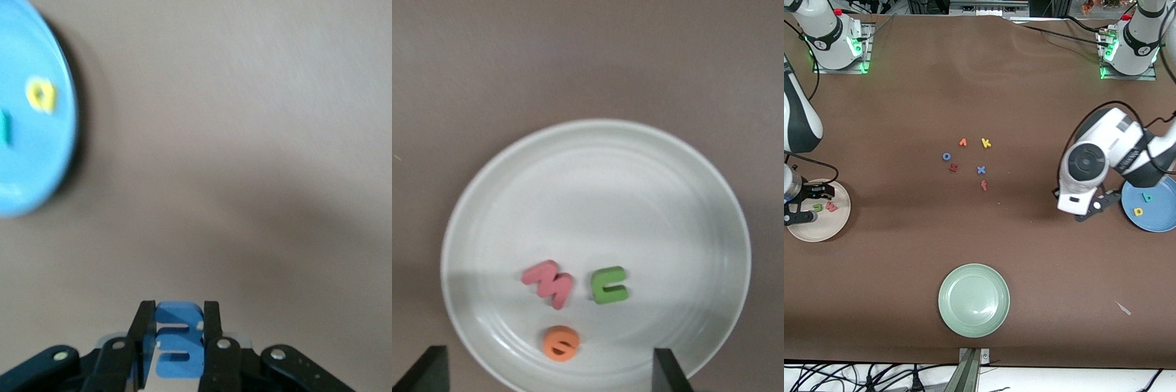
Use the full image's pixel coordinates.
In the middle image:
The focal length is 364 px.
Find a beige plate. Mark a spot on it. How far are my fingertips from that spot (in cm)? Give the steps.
Where the fingertips would meet: pixel (553, 357), depth: about 16.4 cm
Beige plate: pixel (594, 168), depth: about 23.3 cm
Ahead = object depth - fingertip depth = 23.3 - 16.4 = 6.9 cm
Right of the fingertips: about 2.2 cm
Down from the fingertips: about -9.6 cm
Straight-line distance = sqrt(ahead^2 + right^2 + down^2) = sqrt(6.9^2 + 2.2^2 + (-9.6)^2) = 12.0 cm
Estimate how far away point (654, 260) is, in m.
0.252
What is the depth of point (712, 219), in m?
0.237
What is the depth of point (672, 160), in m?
0.224
